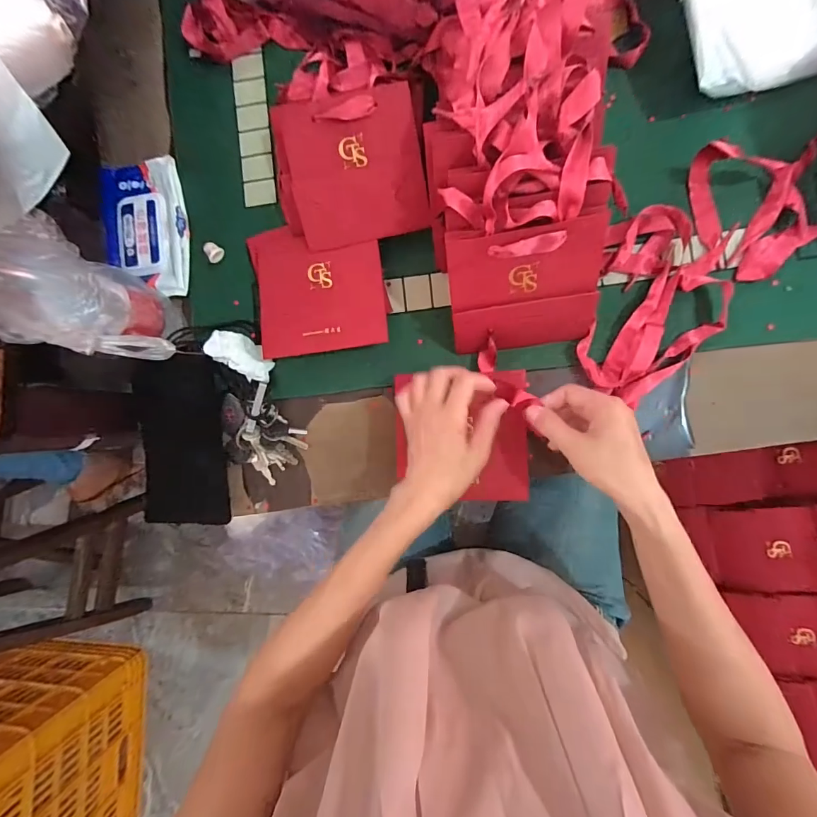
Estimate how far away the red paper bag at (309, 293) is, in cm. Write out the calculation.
Endpoints: (257, 290), (386, 290)
Actual size ≈ 14.3 cm
Size in the image = 386 − 257 = 129 px
Focal length ≈ 410 px
Distance = focal length × actual size ÷ size in the image = 410 × 14.3 ÷ 129 = 45.4 cm
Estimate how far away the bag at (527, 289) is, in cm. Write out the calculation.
Endpoints: (446, 264), (602, 264)
Actual size ≈ 14.8 cm
Size in the image = 602 − 446 = 156 px
Distance = focal length × actual size ÷ size in the image = 410 × 14.8 ÷ 156 = 38.9 cm
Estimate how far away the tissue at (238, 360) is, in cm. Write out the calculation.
Endpoints: (204, 342), (270, 379)
Actual size ≈ 8.5 cm
Size in the image = √((270 − 204)² + (379 − 342)²) = 76 px
Distance = focal length × actual size ÷ size in the image = 410 × 8.5 ÷ 76 = 45.9 cm
